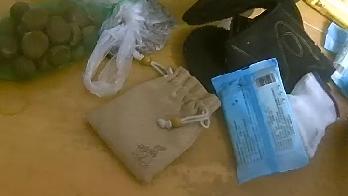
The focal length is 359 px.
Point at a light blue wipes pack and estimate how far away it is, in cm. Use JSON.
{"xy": [261, 114], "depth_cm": 38.0}
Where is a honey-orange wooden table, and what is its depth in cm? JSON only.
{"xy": [59, 178], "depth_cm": 35.4}
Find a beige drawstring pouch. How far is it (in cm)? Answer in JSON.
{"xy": [151, 124], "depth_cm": 38.7}
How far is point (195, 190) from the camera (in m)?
0.374
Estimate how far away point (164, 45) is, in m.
0.449
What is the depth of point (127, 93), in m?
0.399
